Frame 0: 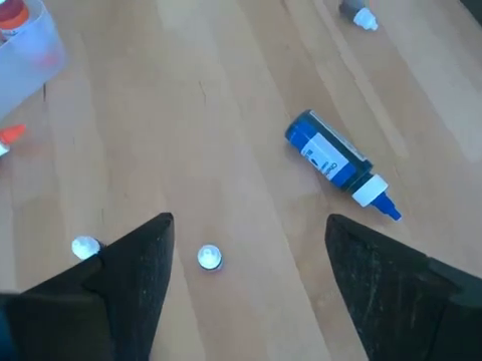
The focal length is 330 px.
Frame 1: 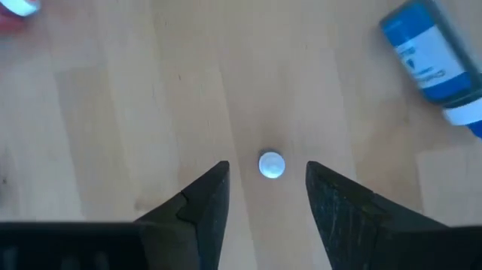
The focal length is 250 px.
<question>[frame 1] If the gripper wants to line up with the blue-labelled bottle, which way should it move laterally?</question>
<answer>right</answer>
